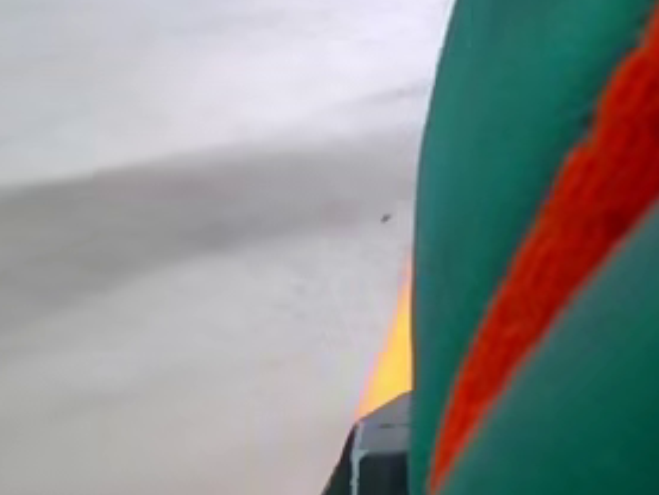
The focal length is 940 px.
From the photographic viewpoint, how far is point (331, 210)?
368mm

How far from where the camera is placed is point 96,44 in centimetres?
50.1

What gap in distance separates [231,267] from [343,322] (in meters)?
0.052

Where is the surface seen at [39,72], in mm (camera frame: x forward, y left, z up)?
(478, 142, 86)

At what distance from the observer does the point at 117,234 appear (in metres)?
0.365

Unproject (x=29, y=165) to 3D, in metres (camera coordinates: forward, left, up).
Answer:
(0.410, 0.127, 0.034)

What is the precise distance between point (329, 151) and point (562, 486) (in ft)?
1.166

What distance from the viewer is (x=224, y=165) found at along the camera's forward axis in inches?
15.73

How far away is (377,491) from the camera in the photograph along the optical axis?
0.077 m

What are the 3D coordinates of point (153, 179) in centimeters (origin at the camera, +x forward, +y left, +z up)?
(39.4, 7.2, 2.7)

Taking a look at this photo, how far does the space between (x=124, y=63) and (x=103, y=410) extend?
23.9 cm

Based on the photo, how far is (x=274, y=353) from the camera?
0.305 metres

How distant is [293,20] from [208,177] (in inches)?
6.21

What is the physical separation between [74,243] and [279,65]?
0.523ft

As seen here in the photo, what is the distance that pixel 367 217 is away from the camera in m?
0.364

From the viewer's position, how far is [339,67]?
0.467 m

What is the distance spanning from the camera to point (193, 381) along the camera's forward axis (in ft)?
0.977

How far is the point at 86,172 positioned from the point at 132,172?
19mm
